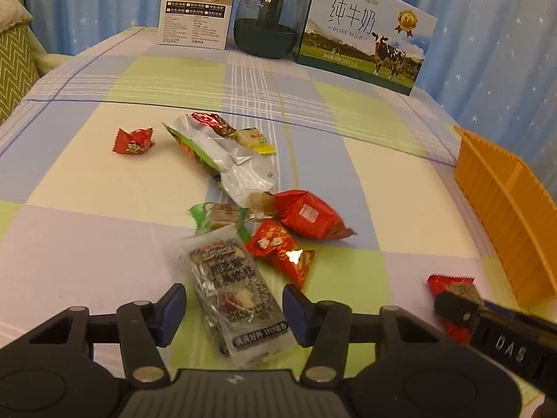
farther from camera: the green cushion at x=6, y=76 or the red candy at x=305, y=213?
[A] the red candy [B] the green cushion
B
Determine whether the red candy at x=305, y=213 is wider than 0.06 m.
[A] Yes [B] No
B
